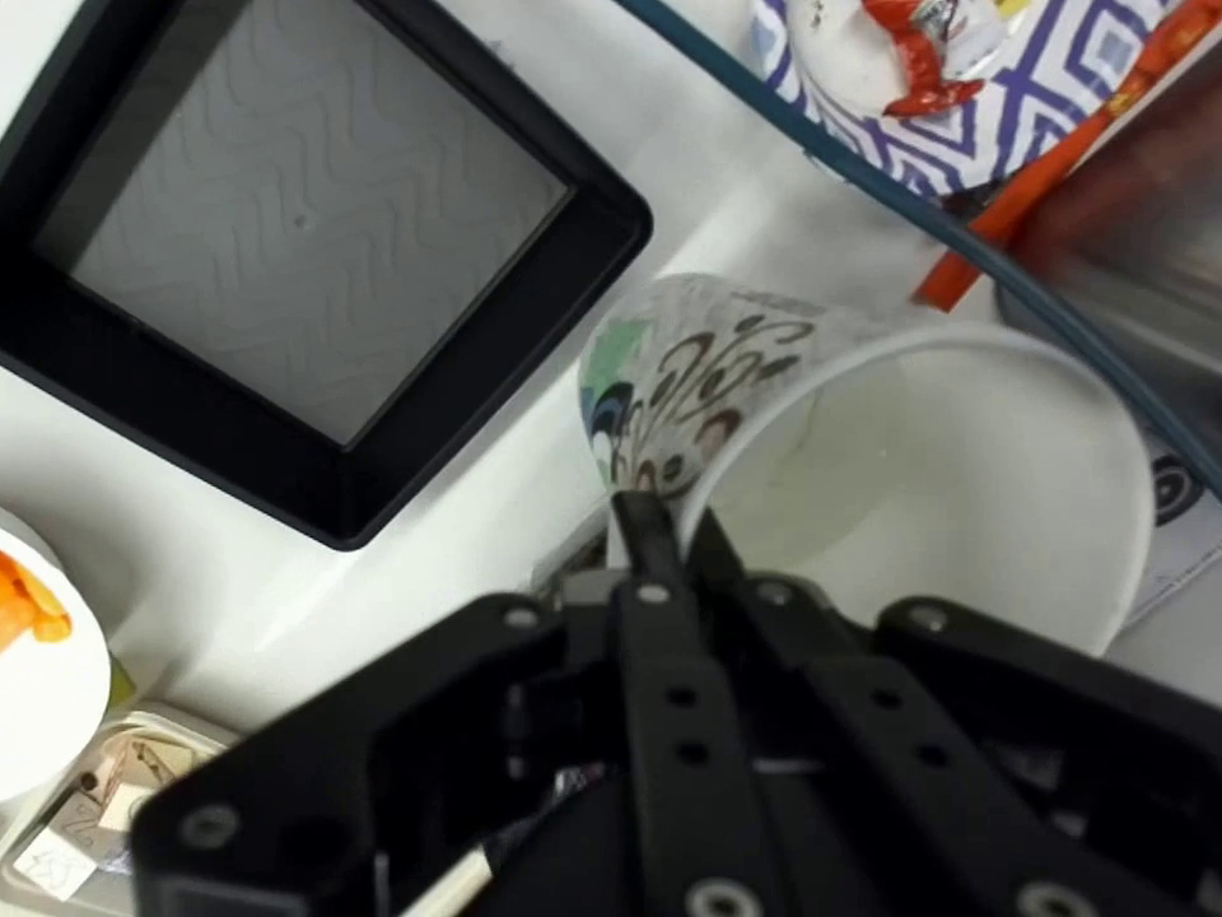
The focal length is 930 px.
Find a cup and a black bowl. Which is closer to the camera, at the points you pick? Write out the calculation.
Cup: at (703, 369), depth ≈ 18.2 cm
Black bowl: at (175, 383), depth ≈ 34.2 cm
Depths: 18.2 < 34.2
Closer: cup
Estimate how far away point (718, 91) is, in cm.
34.3
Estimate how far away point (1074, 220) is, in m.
0.378
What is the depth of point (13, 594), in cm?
38.5
